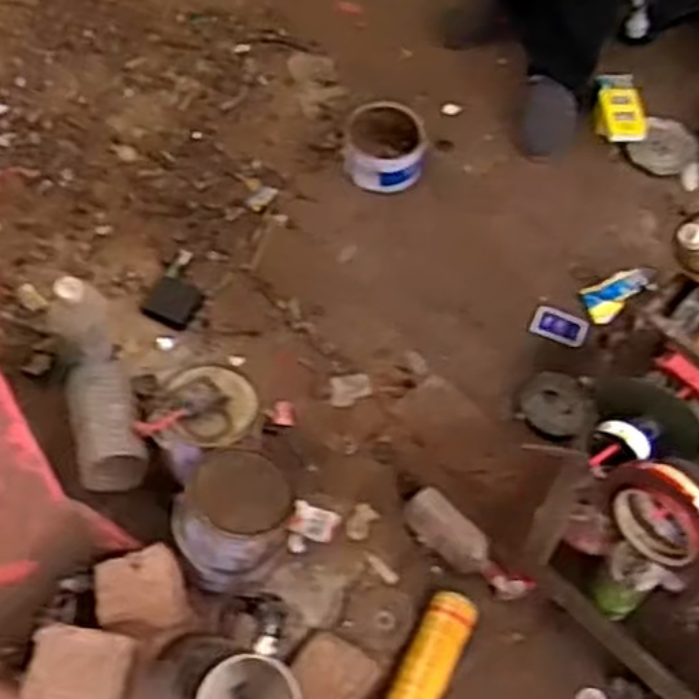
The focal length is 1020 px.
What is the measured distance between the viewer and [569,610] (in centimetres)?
146.9

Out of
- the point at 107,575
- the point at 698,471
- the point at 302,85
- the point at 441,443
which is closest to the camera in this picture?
the point at 698,471

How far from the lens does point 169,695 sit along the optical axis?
4.622 feet

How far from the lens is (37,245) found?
1.87m

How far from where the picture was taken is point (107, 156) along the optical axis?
1.99 metres

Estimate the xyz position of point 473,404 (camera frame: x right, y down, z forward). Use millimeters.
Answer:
(204, 91, 1679)

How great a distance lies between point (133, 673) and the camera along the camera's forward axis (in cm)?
140.4

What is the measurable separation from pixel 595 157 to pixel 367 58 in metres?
0.52

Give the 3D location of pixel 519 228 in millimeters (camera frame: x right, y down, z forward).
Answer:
(310, -220, 1851)

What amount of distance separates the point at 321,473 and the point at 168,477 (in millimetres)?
251

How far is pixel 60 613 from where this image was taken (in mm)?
1485

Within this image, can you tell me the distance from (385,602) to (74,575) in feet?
1.51

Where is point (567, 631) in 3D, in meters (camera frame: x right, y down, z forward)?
(0.323, 0.417, 1.512)

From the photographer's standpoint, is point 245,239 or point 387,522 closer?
point 387,522

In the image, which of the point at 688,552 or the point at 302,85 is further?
the point at 302,85

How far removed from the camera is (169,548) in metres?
1.50

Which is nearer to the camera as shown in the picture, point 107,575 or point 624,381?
point 624,381

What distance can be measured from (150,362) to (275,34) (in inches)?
32.20

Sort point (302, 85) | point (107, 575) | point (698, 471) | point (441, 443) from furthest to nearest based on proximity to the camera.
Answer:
point (302, 85), point (441, 443), point (107, 575), point (698, 471)

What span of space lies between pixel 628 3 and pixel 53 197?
1.23 m

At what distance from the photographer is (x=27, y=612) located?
1.46 meters

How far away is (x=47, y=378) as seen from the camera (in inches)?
67.26

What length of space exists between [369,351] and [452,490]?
0.932 ft
